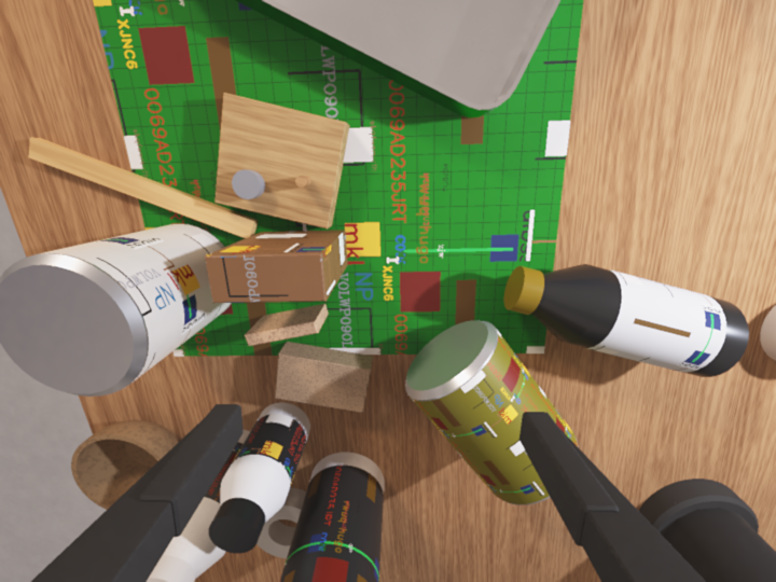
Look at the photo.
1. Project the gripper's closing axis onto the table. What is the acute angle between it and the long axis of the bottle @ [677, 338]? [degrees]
13
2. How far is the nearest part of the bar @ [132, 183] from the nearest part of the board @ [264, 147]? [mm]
5
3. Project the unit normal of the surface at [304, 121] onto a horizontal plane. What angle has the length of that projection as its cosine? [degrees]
90
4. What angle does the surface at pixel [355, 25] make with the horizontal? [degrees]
0
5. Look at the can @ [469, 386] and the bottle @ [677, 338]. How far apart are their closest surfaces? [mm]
14
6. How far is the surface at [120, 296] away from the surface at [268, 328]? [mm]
97
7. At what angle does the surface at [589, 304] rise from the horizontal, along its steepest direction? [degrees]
31
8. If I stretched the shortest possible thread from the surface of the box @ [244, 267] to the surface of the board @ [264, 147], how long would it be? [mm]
3
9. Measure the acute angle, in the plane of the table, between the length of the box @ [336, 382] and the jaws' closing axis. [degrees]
8
